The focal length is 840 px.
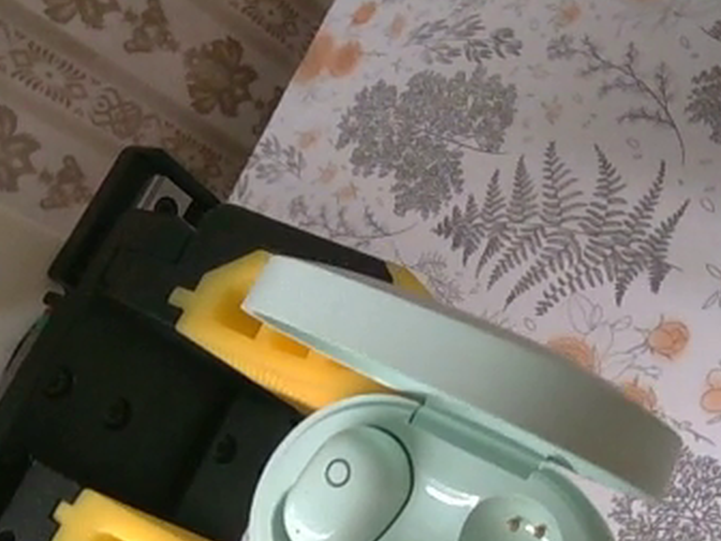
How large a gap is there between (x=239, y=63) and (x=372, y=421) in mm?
656

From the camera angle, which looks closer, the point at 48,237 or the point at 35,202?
the point at 48,237

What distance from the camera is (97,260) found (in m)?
0.163

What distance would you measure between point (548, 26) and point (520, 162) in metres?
0.091

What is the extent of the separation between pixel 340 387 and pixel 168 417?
0.183 ft

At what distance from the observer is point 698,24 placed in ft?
1.482

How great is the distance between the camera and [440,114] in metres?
0.558

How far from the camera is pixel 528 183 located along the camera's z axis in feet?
1.598

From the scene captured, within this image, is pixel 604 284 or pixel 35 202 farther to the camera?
pixel 35 202

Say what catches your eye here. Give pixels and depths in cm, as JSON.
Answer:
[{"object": "case", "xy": [432, 522], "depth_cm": 11.6}]

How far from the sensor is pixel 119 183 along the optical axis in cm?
17.5

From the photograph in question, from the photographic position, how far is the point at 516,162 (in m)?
0.499

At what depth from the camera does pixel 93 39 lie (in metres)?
0.665

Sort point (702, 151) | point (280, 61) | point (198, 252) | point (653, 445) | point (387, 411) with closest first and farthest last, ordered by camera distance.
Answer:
point (653, 445), point (387, 411), point (198, 252), point (702, 151), point (280, 61)

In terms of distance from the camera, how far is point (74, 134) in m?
0.677

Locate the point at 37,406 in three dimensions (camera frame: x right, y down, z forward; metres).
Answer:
(-0.061, 0.026, 0.156)

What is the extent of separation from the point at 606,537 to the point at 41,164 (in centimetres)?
64.0

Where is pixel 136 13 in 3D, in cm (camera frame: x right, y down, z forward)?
(-17.6, -19.9, 67.8)
